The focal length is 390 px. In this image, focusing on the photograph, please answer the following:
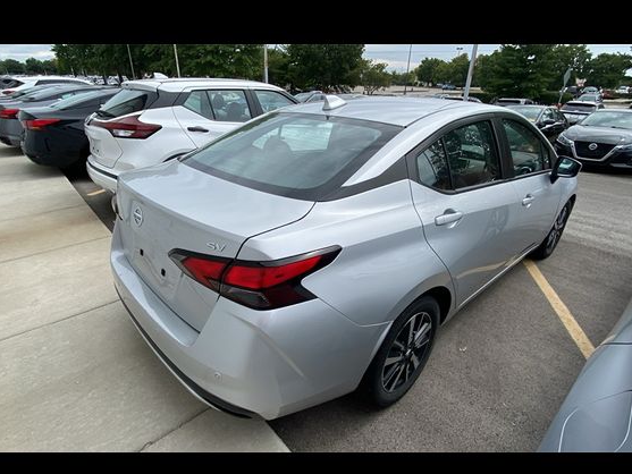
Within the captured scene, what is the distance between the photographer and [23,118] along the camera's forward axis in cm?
643

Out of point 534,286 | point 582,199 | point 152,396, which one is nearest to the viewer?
point 152,396

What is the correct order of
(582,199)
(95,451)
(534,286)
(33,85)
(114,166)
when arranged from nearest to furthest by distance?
(95,451)
(534,286)
(114,166)
(582,199)
(33,85)

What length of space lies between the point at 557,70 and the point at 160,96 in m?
44.4

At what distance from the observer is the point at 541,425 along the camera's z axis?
222 centimetres

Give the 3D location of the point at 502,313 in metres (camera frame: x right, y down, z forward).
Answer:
(1.59, 0.66, 3.33)

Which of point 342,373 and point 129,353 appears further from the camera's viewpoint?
point 129,353

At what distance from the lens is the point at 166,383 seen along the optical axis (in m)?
2.30

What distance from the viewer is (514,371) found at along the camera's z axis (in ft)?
8.70

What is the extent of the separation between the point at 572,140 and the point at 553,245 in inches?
284

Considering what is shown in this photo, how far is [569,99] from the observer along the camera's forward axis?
3770 cm

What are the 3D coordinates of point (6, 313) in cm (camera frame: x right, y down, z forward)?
(-242, 60, 293)

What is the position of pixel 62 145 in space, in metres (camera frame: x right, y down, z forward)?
(-4.31, -1.55, 6.49)

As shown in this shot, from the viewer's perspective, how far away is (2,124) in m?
8.44

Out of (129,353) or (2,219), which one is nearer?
(129,353)

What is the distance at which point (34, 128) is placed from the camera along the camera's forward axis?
6285mm

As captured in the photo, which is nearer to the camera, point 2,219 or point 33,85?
point 2,219

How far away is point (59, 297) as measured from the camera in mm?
3164

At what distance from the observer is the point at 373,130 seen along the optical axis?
227 centimetres

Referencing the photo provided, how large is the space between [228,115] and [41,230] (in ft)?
9.05

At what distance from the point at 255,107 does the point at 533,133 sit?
365cm

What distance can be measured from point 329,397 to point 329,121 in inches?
65.2

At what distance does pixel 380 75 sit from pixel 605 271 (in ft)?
162
